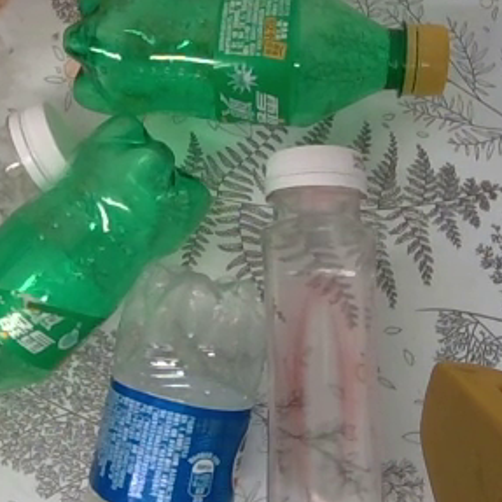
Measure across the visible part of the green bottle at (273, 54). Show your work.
Physical size ≈ 15.8 cm
Endpoints: (69, 54), (448, 54)
Apparent size = 448 − 69 = 379 px
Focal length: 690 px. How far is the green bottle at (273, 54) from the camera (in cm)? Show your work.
Distance = focal length × physical size / apparent size = 690 × 15.8 / 379 = 28.8 cm
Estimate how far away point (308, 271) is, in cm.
25.1
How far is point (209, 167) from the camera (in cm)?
32.7
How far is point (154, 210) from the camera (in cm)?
27.7
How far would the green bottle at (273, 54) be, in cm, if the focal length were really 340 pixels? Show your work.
Distance = focal length × physical size / apparent size = 340 × 15.8 / 379 = 14.2 cm
